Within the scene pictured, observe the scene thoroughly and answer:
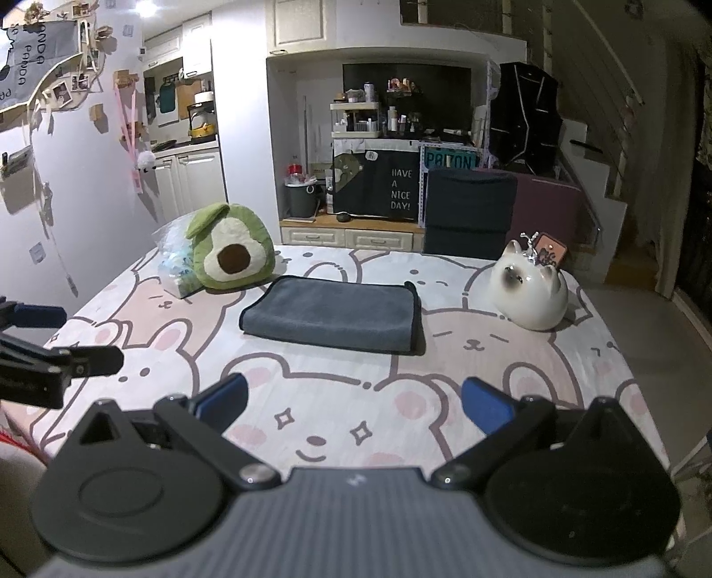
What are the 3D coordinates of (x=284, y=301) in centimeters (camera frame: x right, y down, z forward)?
(-13.7, -0.1, 62.1)

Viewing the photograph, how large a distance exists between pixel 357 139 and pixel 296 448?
215.1 cm

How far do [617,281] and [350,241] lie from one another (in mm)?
2227

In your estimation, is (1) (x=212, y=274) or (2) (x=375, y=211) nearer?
(1) (x=212, y=274)

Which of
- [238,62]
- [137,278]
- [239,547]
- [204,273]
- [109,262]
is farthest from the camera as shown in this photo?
[238,62]

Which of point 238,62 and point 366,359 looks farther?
point 238,62

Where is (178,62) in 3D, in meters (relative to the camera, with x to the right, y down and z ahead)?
(-1.517, -2.049, 1.966)

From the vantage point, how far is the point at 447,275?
0.716 meters

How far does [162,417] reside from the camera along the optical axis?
0.073 m

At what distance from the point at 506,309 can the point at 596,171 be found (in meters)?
2.002

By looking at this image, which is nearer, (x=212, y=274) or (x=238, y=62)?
(x=212, y=274)

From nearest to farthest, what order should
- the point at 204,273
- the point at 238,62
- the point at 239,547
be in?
1. the point at 239,547
2. the point at 204,273
3. the point at 238,62

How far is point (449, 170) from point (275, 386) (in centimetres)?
113.3

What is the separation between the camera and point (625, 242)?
222.2 centimetres

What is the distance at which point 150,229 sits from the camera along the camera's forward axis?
121.5cm

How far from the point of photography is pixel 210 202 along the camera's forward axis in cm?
246.6

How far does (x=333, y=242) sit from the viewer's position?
245.3 centimetres

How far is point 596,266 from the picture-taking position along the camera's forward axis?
208.7 cm

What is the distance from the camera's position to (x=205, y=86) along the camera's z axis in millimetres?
2228

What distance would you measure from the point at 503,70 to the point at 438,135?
75.5 cm

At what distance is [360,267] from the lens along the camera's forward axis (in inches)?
29.49

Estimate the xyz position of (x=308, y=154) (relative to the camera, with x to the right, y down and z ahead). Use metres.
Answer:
(-0.393, -1.225, 2.534)

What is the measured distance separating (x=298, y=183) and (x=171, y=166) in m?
1.152
